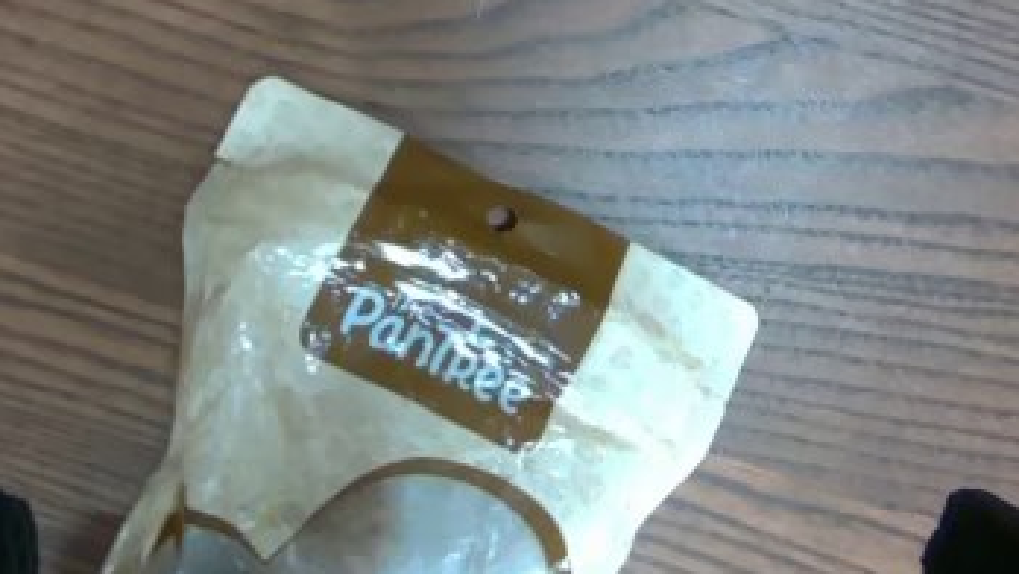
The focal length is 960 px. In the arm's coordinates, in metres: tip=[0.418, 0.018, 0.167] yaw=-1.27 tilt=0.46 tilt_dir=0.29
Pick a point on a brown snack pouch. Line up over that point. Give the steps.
Brown snack pouch: at (461, 364)
Going straight down, the gripper lands at: (462, 328)
Offset right in the picture ≈ 0.000 m
Offset up in the picture ≈ -0.009 m
Picture right, in the arm's axes = (cos(yaw), sin(yaw)) = (cos(-1.27), sin(-1.27)) = (0.296, -0.955)
Picture up, in the arm's axes = (-sin(yaw), cos(yaw)) = (0.955, 0.296)
Move = offset right * picture right + offset up * picture up = 0.000 * (0.296, -0.955) + (-0.009) * (0.955, 0.296) = (-0.009, -0.003) m
Target = tip + move = (0.418, 0.018) + (-0.009, -0.003) = (0.409, 0.015) m
Distance to move = sqrt((-0.009)^2 + (-0.003)^2) = 0.009 m
Lined up before moving (within 0.02 m)? 0.009 < 0.02, so yes
